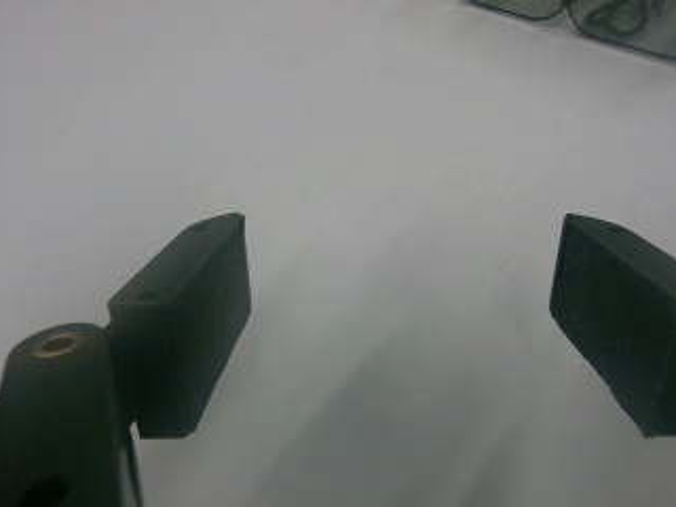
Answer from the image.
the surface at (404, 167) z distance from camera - 16.7 cm.
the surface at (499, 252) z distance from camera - 13.8 cm.
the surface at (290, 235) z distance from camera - 15.9 cm.
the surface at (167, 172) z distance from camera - 19.3 cm.
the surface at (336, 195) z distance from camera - 16.6 cm.
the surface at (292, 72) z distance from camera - 21.9 cm.
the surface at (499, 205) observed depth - 14.9 cm.
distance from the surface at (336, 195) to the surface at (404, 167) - 2.7 cm.
